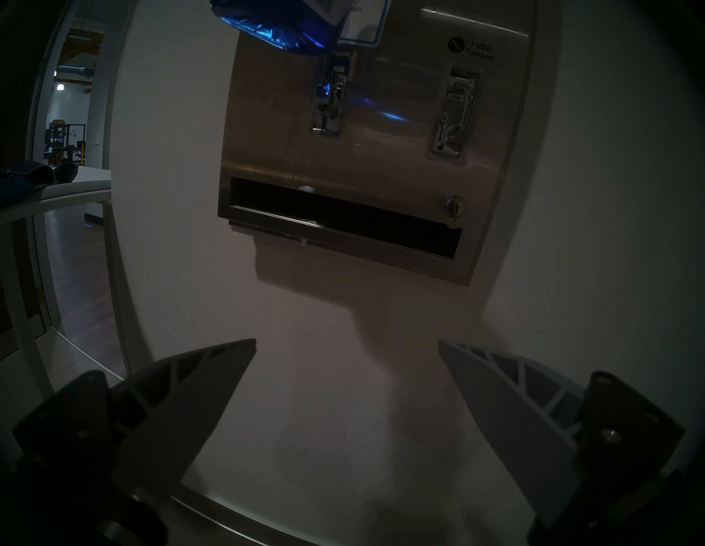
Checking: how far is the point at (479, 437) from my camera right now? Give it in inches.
About 15.4 in from the camera.
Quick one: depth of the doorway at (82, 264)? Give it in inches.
It's 82.9 in away.
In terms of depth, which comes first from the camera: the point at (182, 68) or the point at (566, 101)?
The point at (566, 101) is nearer the lens.
